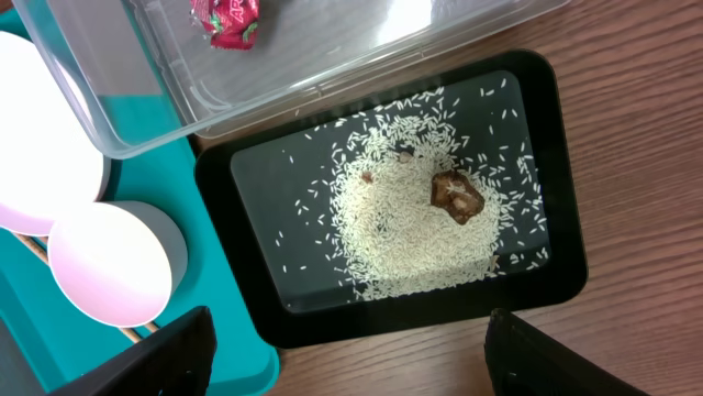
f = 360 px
Input: is the black tray at (x=303, y=315) over 39 centimeters wide
True or false?
Output: false
Input: How far away from the viewer does the black tray at (x=303, y=315) sit?
Output: 34.7 centimeters
Input: Work out how long the black tray at (x=303, y=315) is.
Output: 27.2 centimeters
